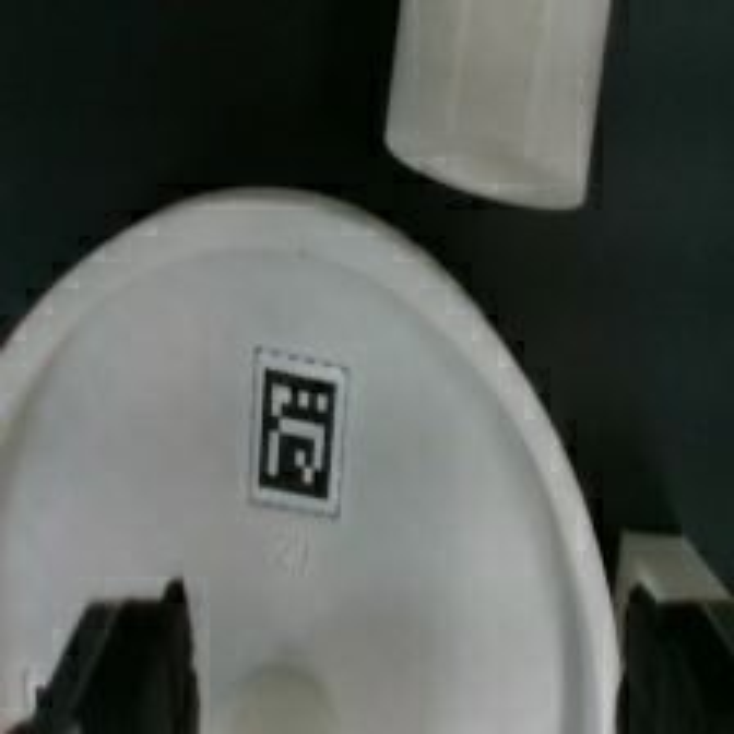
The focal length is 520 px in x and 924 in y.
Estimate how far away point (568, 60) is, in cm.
9.8
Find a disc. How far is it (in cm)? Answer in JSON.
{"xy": [198, 362], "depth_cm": 13.9}
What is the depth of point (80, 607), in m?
0.149
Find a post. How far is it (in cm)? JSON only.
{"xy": [499, 93], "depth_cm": 10.0}
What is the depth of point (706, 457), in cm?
15.4
